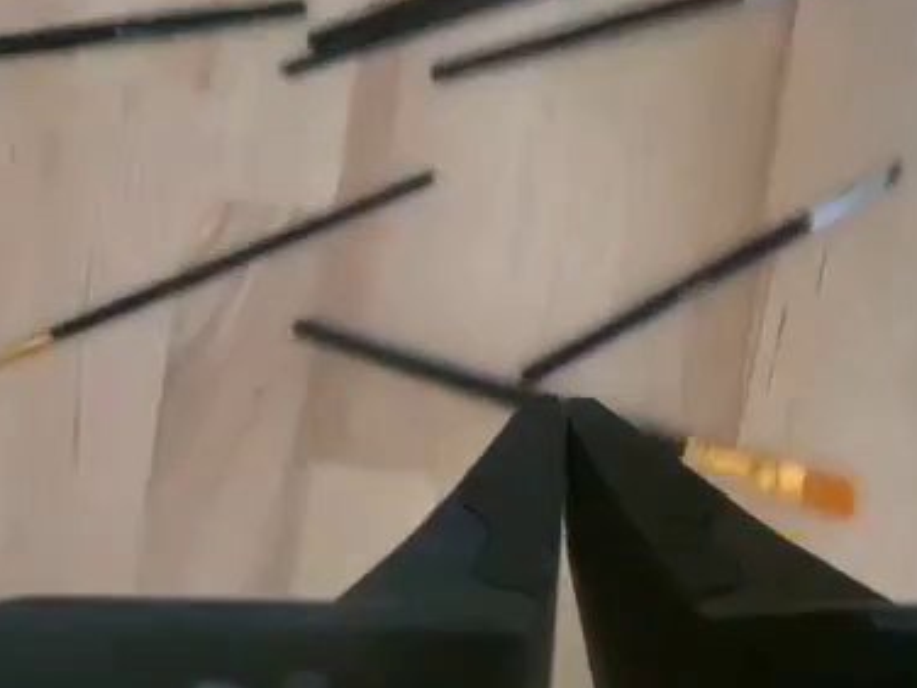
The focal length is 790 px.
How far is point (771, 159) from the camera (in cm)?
25.8
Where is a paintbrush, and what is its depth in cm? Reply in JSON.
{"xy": [786, 479], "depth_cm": 25.4}
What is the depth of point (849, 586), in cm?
6.0
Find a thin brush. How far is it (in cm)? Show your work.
Pixel: (813, 220)
Edge pixels: (522, 375), (901, 173)
Apparent size = √((901 - 522)² + (375 - 173)²) = 429 px
Actual size ≈ 14.0 cm
Distance = focal length × actual size / apparent size = 790 × 14.0 / 429 = 25.8 cm
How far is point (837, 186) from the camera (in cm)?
25.7
